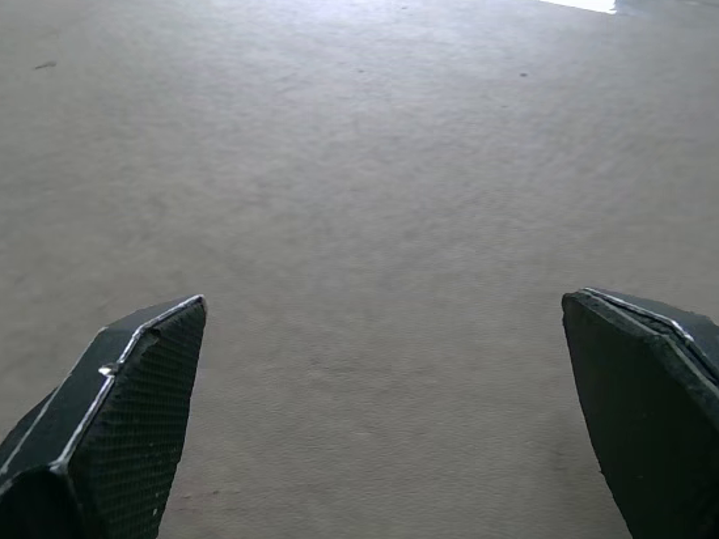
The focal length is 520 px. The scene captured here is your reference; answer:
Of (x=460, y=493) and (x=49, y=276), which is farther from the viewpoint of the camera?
(x=49, y=276)

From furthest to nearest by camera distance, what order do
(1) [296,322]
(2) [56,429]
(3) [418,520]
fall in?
(1) [296,322], (3) [418,520], (2) [56,429]

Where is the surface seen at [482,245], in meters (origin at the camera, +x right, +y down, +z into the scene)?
(0.034, -0.007, 0.144)

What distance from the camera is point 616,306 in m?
0.086

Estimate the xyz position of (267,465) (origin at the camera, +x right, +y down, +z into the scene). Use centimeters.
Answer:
(-1.8, 3.9, 10.4)

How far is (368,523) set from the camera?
3.82 inches

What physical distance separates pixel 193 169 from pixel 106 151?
0.033m

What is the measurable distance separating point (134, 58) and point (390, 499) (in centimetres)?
20.3

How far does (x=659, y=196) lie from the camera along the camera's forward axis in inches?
6.24

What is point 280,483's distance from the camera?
10.1 centimetres

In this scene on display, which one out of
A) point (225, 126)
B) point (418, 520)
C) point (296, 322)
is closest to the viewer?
point (418, 520)

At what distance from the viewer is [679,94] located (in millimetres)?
198

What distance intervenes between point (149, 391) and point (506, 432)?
7.1cm

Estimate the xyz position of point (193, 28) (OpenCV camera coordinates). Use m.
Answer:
(-0.077, -0.112, 0.233)

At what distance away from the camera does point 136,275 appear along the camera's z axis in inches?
5.28

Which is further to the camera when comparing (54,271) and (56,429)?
(54,271)

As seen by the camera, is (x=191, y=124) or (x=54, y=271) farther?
(x=191, y=124)

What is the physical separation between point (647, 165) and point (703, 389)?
0.125 metres

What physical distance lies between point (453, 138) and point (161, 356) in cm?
13.2

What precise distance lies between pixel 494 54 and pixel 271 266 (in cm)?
14.6

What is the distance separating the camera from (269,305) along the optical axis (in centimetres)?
12.9

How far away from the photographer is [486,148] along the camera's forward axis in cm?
17.3

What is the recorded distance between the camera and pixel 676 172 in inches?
6.56
